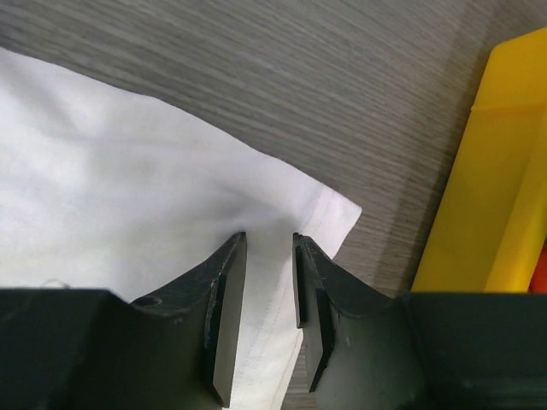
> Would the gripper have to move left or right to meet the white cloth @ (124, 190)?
Left, no doubt.
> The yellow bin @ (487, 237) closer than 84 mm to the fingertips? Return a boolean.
false
